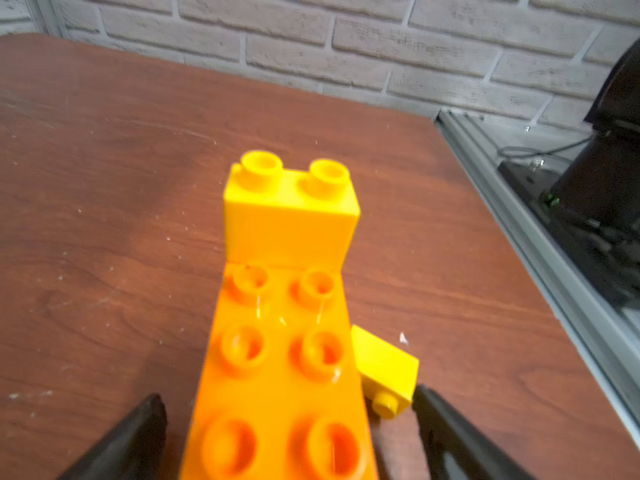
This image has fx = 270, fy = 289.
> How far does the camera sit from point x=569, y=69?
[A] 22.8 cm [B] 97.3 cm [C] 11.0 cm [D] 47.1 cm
[D]
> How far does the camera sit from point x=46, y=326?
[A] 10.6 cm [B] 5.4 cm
[A]
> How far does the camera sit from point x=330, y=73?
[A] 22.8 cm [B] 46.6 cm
[B]
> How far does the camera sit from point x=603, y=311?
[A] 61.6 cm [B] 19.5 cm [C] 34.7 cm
[B]
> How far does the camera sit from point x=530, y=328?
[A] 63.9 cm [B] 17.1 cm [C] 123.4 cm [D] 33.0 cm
[B]
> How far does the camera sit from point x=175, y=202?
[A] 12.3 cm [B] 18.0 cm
[B]
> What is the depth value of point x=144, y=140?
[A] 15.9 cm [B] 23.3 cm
[B]
